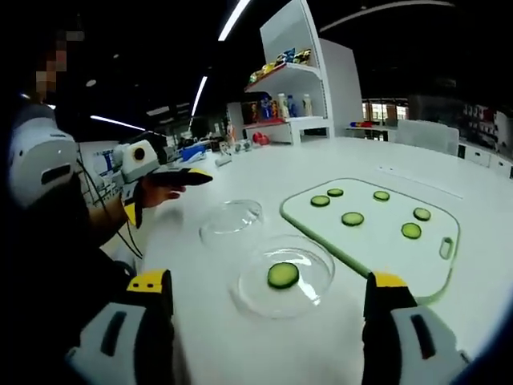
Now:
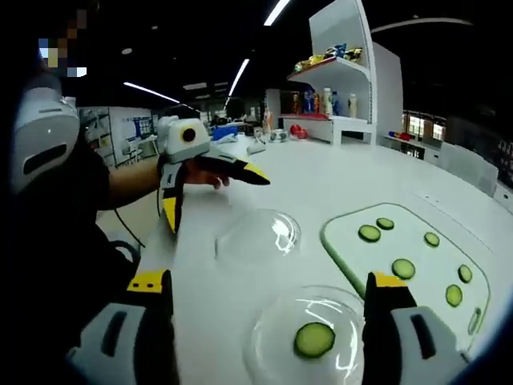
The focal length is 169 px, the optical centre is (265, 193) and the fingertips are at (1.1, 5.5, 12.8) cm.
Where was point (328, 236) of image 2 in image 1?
[285, 209]
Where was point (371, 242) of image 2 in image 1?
[322, 206]
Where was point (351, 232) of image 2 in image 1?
[304, 203]
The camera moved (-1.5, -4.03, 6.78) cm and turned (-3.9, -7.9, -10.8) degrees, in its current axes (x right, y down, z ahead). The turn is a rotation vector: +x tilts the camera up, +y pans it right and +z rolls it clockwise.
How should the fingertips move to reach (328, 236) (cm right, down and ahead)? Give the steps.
Same point in image 1: (285, 209)
Lens distortion: too large to triangulate
Depth ≈ 20.8 cm
Right of the camera ≈ 8.3 cm
Down from the camera ≈ 5.6 cm
Offset = (right, down, depth) − fingertips = (8.3, 5.6, 20.8) − (1.1, 5.5, 12.8) = (7.2, 0.1, 8.0) cm
If I closed now, would that point be between the fingertips? no
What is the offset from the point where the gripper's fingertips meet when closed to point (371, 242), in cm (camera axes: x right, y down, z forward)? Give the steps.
Same point in image 1: (322, 206)
Lens distortion: too large to triangulate
Depth ≈ 18.3 cm
Right of the camera ≈ 13.9 cm
Down from the camera ≈ 6.4 cm
Offset = (right, down, depth) − fingertips = (13.9, 6.4, 18.3) − (1.1, 5.5, 12.8) = (12.8, 0.9, 5.5) cm
If I closed now, would that point be between the fingertips? no
